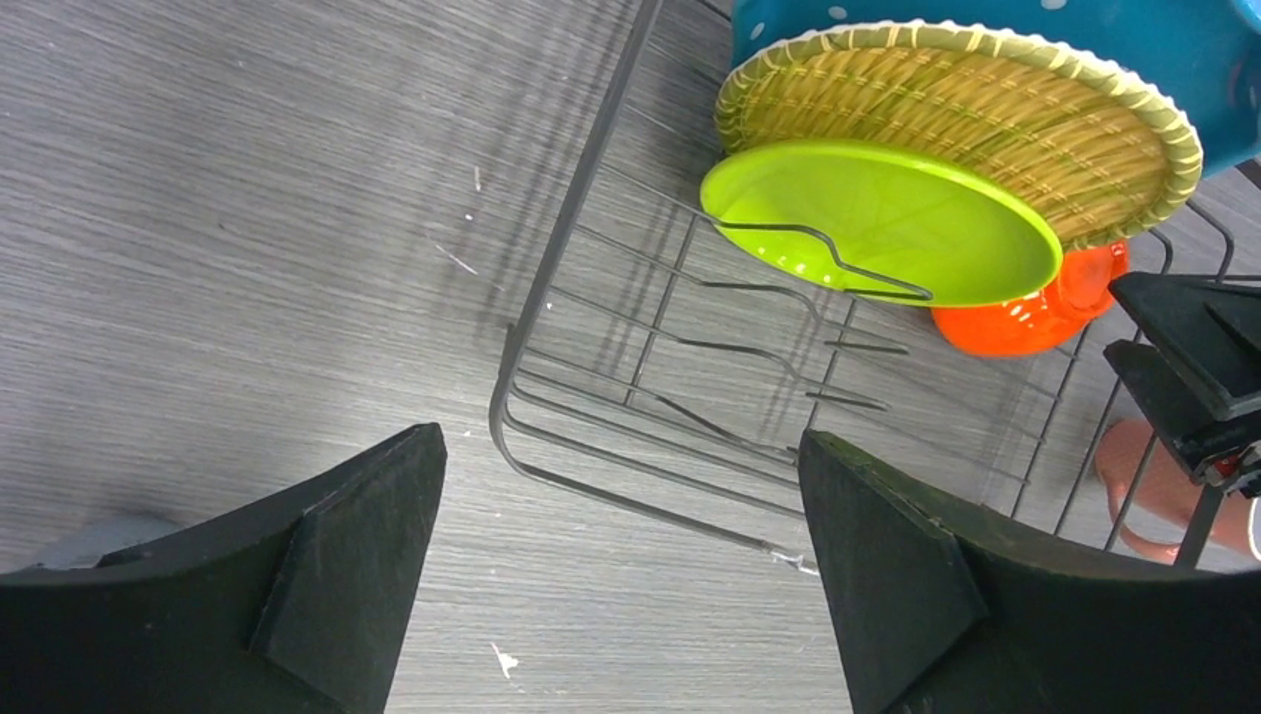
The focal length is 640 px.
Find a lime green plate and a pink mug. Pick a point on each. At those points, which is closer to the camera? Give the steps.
Lime green plate: at (925, 223), depth: about 25.9 cm
Pink mug: at (1166, 497), depth: about 43.4 cm
Compare the depths: 25.9 < 43.4
Closer to the camera: lime green plate
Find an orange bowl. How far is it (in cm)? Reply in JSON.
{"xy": [1013, 327], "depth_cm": 35.1}
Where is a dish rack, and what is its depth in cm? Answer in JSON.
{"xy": [684, 356], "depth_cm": 34.5}
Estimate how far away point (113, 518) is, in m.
0.262
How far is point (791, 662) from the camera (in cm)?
41.1
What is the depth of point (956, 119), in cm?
22.9
